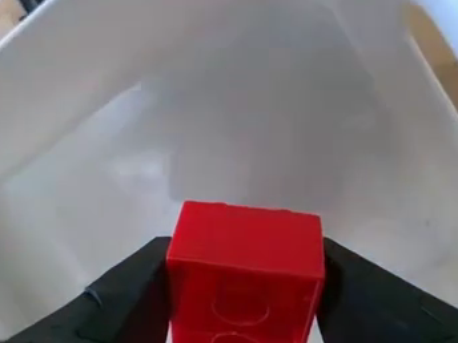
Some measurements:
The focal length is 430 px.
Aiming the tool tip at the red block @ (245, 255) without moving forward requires 0.1 in to the left and 0.4 in up.
